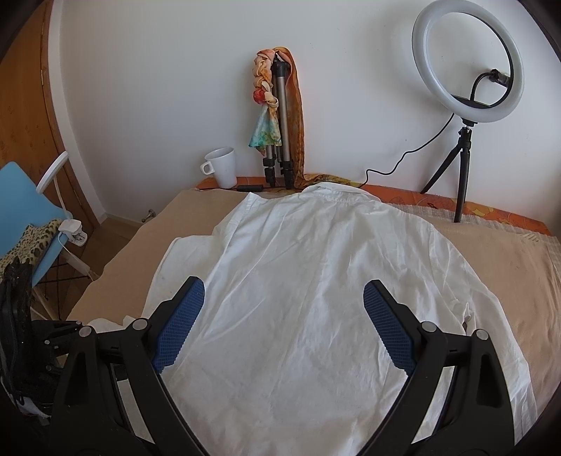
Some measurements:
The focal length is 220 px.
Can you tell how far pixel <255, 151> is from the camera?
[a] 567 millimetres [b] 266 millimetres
a
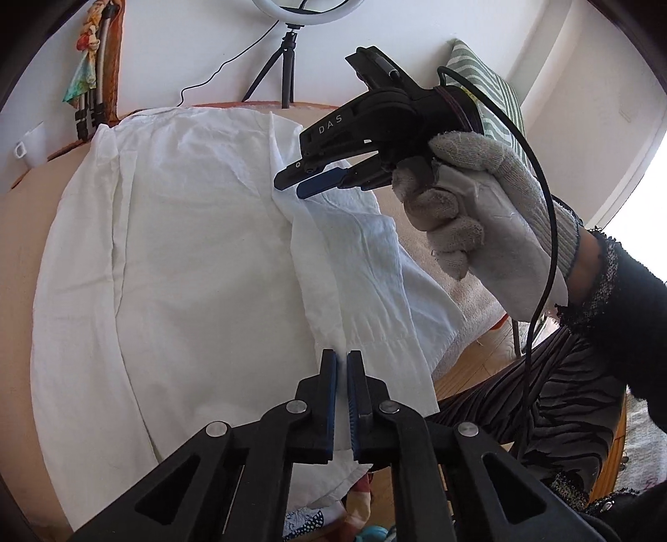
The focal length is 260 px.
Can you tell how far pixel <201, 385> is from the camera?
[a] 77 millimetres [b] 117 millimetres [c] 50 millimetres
b
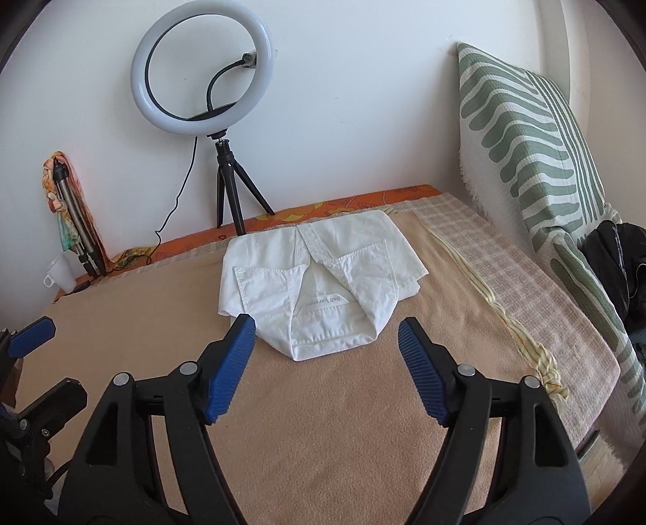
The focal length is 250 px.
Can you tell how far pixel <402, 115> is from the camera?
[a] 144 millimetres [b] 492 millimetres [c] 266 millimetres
b
